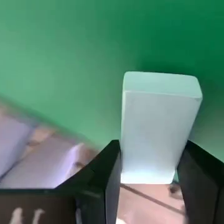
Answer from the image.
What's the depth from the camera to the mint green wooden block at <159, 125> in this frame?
Close to 8.6 cm.
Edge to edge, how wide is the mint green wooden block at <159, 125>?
I'd say 3.0 cm.
